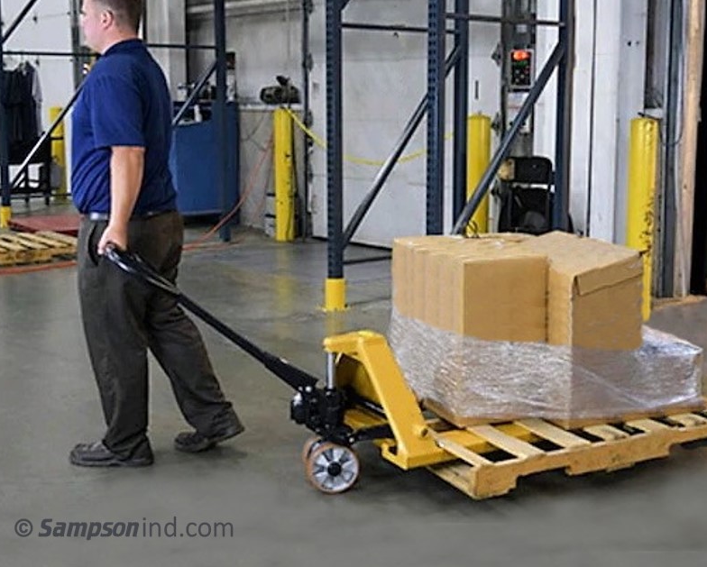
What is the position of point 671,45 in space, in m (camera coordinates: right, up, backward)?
(2.23, 1.67, -7.34)

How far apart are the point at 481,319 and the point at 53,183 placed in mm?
11035

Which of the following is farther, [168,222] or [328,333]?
[328,333]

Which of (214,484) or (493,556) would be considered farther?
(214,484)

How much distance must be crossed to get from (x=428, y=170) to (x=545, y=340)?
2516mm

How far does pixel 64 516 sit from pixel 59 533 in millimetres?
135

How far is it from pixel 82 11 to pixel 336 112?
282cm

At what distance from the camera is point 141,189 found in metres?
4.08

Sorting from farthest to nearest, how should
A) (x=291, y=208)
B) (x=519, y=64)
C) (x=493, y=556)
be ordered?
1. (x=291, y=208)
2. (x=519, y=64)
3. (x=493, y=556)

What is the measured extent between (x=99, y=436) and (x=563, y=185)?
3757mm

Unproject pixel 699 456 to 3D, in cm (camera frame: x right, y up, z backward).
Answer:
(144, -72, -437)

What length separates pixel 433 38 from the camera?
20.2 feet

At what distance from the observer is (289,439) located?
460cm

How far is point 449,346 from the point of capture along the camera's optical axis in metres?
4.09

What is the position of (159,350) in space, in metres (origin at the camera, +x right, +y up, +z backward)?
(-0.80, -0.27, -4.35)

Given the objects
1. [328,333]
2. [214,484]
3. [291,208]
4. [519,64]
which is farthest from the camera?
[291,208]

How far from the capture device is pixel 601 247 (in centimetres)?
437

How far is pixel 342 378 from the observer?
4325 millimetres

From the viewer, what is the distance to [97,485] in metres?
4.08

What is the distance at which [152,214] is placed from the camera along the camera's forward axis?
4.14 m

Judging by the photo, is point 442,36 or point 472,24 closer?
point 442,36

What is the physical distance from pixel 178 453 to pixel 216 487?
1.39 ft

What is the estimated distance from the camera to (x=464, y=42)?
24.1 ft
